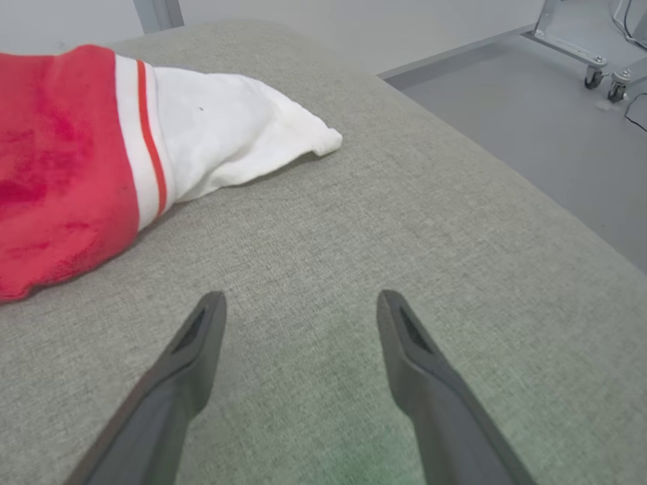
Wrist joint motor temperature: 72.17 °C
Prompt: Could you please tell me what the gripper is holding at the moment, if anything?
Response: The gripper isn't holding anything; its fingers are open and empty.

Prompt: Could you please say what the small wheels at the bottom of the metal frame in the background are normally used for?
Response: They are normally used to let the frame be rolled across the floor.

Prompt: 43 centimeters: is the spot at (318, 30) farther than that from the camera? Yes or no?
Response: Yes.

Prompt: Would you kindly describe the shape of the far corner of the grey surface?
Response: Rounded, with a smooth curve

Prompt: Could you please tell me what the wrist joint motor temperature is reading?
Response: The wrist joint motor temperature is reading 72.17 °C.

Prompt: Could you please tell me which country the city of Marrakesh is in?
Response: Morocco

